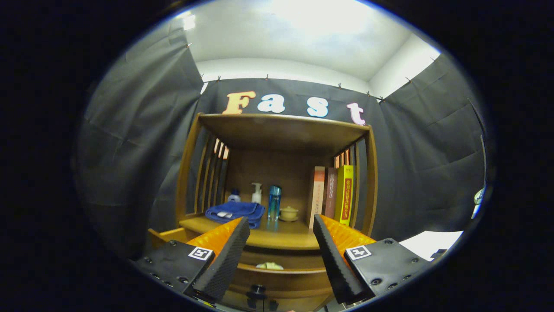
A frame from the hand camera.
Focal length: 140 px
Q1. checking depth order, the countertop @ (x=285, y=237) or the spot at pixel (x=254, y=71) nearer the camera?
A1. The countertop @ (x=285, y=237).

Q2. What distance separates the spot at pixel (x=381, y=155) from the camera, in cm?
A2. 107.1 centimetres.

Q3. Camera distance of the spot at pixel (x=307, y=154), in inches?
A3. 29.6 inches.

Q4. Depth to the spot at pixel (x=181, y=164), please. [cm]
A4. 35.8 centimetres.

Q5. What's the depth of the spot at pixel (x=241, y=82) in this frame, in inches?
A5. 50.2 inches.

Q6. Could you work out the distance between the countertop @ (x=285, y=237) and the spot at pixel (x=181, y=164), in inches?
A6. 16.4 inches.

